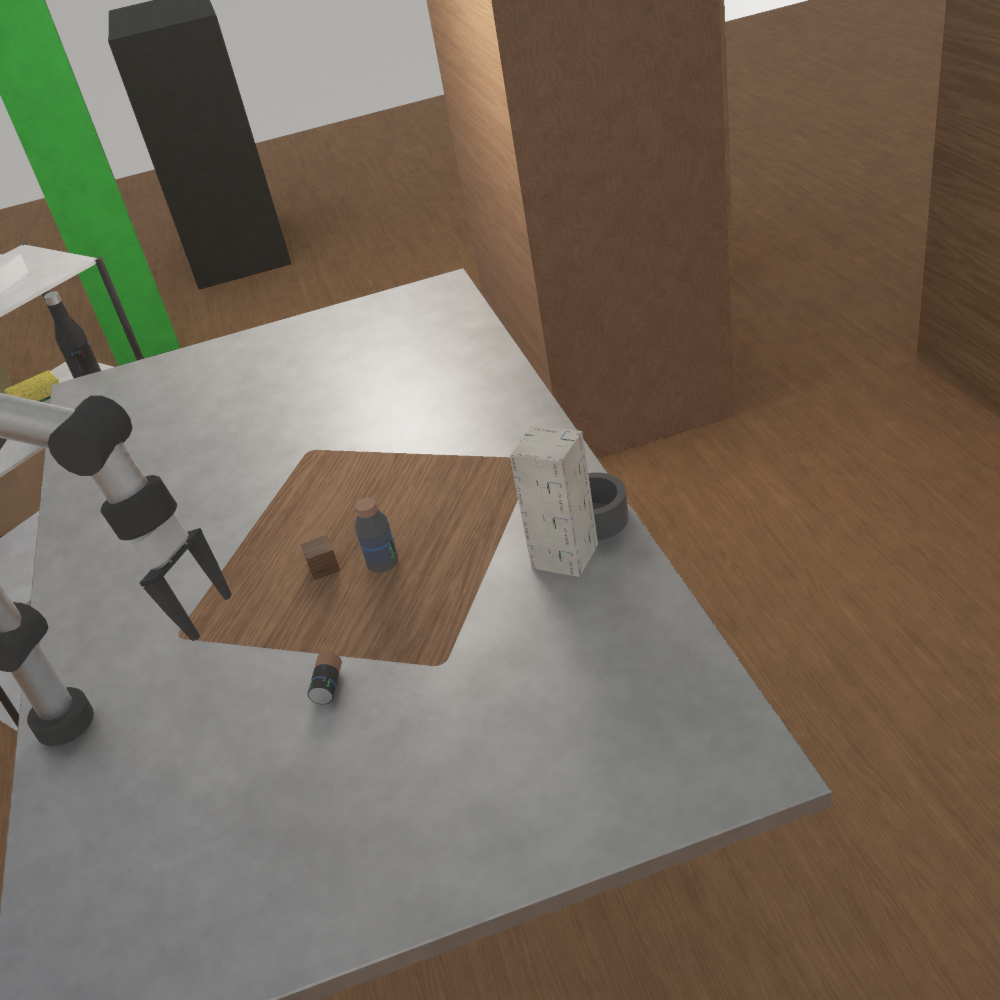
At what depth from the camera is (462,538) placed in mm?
1574

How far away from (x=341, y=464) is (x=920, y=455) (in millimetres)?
1543

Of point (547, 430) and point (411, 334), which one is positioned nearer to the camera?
point (547, 430)

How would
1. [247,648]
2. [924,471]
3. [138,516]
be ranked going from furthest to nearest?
1. [924,471]
2. [247,648]
3. [138,516]

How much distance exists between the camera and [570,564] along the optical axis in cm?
145.7

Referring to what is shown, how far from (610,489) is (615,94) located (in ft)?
3.722

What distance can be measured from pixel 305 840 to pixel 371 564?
450mm

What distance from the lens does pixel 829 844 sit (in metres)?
1.824

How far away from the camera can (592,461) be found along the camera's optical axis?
1.675m

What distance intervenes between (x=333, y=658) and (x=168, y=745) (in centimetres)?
23.0

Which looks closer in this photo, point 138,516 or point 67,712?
point 138,516

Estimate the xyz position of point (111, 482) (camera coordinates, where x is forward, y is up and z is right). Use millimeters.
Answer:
(1089, 18, -397)

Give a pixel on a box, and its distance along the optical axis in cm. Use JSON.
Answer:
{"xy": [555, 499], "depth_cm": 139.3}

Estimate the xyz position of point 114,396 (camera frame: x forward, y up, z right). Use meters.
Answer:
(2.111, 0.205, -0.763)

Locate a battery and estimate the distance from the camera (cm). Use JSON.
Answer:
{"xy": [324, 678], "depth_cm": 134.5}

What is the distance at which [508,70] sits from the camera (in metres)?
2.202

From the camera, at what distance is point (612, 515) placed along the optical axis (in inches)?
59.15

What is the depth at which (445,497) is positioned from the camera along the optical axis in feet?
5.453

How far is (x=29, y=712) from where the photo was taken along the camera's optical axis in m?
1.379
